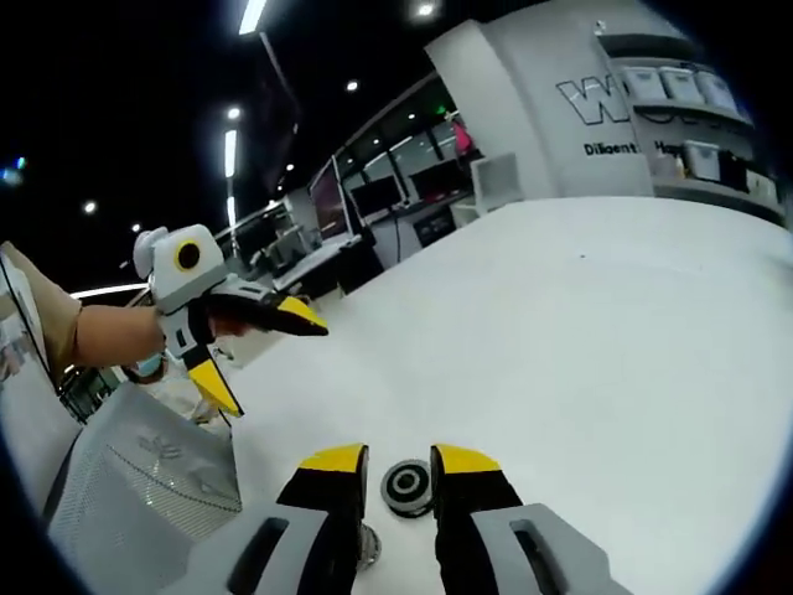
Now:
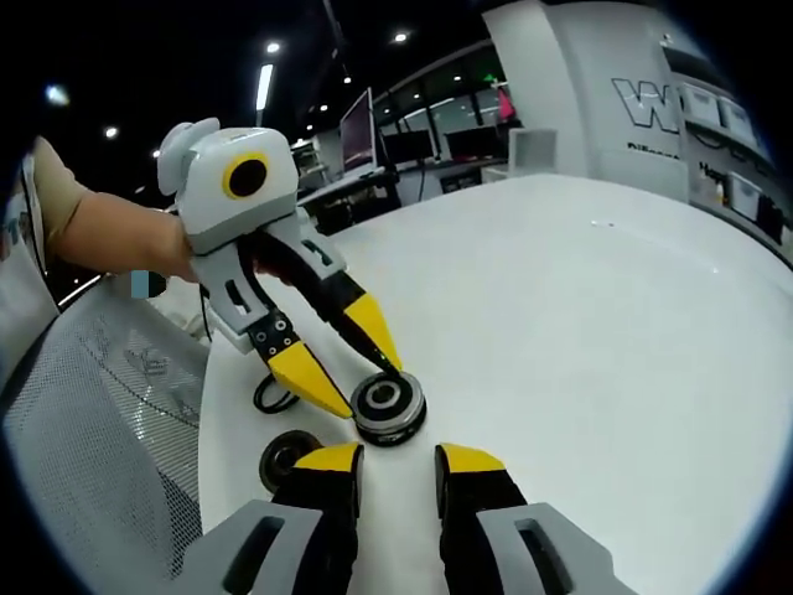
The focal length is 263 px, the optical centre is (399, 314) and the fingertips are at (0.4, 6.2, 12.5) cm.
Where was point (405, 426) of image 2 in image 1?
[426, 503]
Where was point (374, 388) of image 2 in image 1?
[398, 477]
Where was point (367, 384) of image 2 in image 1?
[392, 473]
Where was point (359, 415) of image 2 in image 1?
[388, 497]
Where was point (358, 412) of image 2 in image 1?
[387, 494]
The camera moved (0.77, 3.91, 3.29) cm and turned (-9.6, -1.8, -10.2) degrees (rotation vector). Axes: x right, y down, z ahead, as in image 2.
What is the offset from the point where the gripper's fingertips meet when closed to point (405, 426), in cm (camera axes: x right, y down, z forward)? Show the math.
Match in image 1: (426, 503)
Lens distortion: too large to triangulate
Depth ≈ 12.6 cm
Right of the camera ≈ 0.3 cm
Down from the camera ≈ 5.7 cm
From the fingertips = (right, down, depth) − fingertips = (0.3, 5.7, 12.6) − (0.4, 6.2, 12.5) = (-0.1, -0.5, 0.1) cm
Between the fingers? yes
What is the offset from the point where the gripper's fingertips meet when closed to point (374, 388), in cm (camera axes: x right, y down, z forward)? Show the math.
Match in image 1: (398, 477)
Lens distortion: too large to triangulate
Depth ≈ 14.3 cm
Right of the camera = (x − centre x) × depth / focal length = (374 − 399) × 14.3 / 263 = -1.4 cm
Down from the camera = (y − centre y) × depth / focal length = (388 − 314) × 14.3 / 263 = 4.0 cm
From the fingertips = (right, down, depth) − fingertips = (-1.4, 4.0, 14.3) − (0.4, 6.2, 12.5) = (-1.8, -2.2, 1.8) cm
Between the fingers? no
